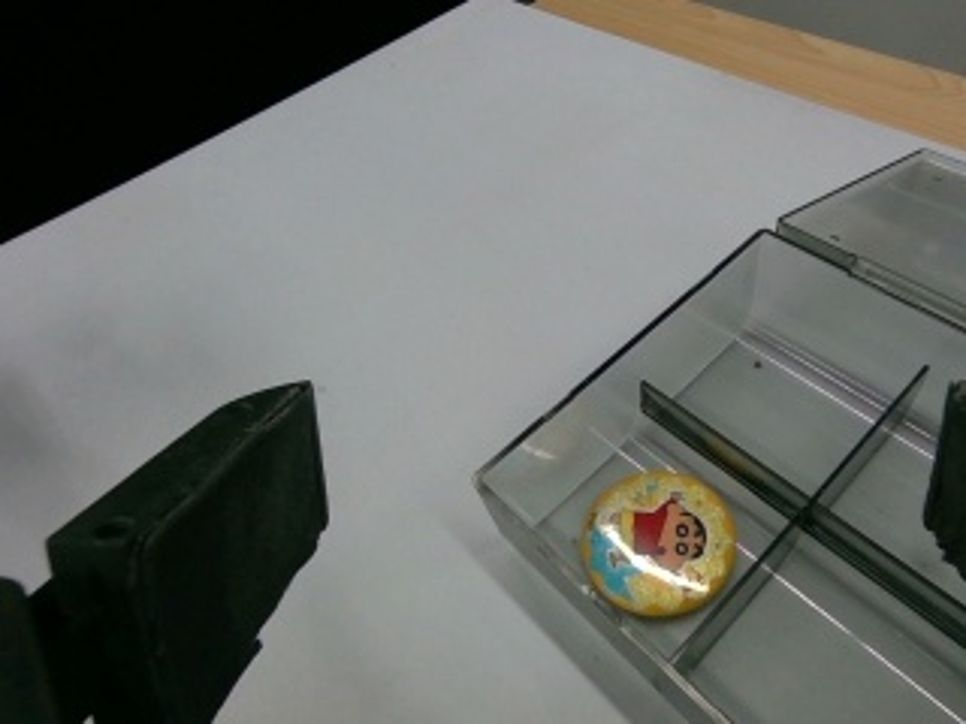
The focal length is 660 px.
Q: Could you tell me the width of the round yellow glitter badge? Tell me briefly.
A: Somewhere near 4.4 cm.
